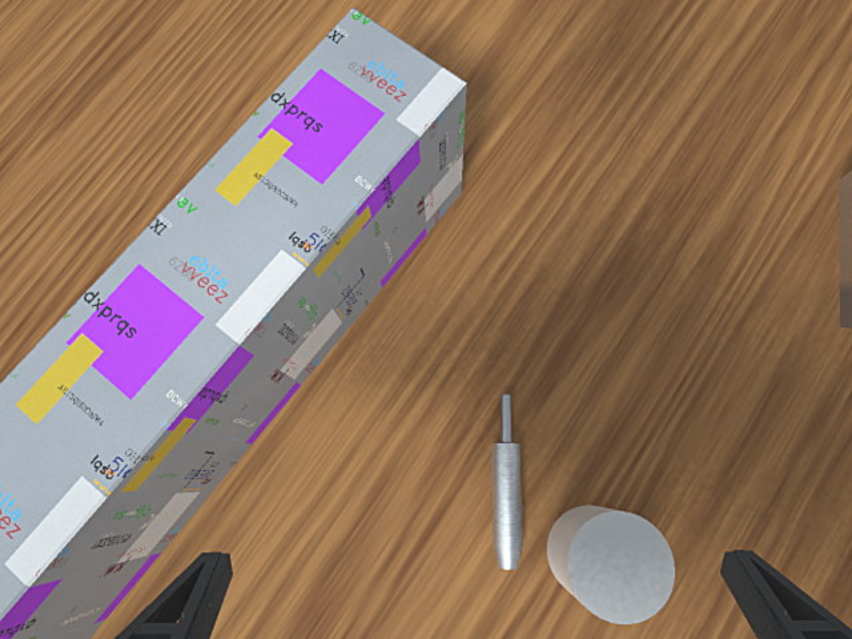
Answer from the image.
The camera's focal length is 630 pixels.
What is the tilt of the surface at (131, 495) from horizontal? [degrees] Roughly 90°.
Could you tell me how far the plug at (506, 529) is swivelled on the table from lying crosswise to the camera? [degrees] Roughly 89°.
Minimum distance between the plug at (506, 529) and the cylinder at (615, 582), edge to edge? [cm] Roughly 0.9 cm.
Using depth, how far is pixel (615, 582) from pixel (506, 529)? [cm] Roughly 4.2 cm.
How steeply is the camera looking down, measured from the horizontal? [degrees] Roughly 76°.
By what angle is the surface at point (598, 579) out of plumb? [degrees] Roughly 90°.
